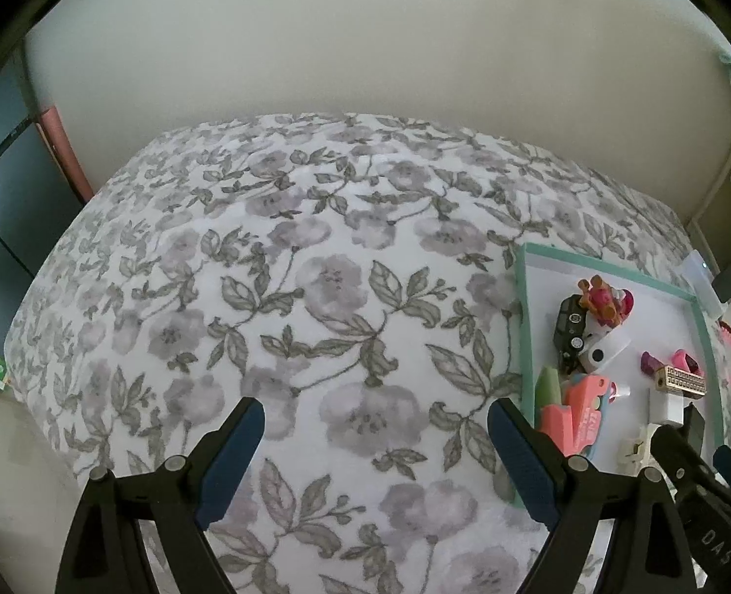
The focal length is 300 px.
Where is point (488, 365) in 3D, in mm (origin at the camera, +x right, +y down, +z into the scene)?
(100, 54, 225)

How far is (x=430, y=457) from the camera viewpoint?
0.19m

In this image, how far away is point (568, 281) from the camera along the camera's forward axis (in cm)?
26.3

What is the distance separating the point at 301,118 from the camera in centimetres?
50.4

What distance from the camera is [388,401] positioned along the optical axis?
215 mm

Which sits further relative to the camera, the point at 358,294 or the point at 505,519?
the point at 358,294

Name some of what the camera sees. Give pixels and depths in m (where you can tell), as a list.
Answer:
- pinkish strip (64, 154)
- white cover (287, 296): 0.272 m
- dark panel (8, 198)

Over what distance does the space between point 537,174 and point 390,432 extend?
0.41m

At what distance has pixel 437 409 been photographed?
20.9cm

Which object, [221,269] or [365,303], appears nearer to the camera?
[365,303]

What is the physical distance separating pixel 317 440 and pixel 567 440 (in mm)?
178

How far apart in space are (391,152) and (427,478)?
0.41 meters

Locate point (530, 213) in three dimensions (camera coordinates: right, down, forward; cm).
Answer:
(20.0, -10.6, 32.1)

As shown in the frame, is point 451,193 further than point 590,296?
Yes

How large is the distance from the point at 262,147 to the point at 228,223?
196mm

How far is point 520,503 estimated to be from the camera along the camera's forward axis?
160mm

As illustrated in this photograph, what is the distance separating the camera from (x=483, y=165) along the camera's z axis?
38.1cm

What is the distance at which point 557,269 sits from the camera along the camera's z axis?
0.27 metres
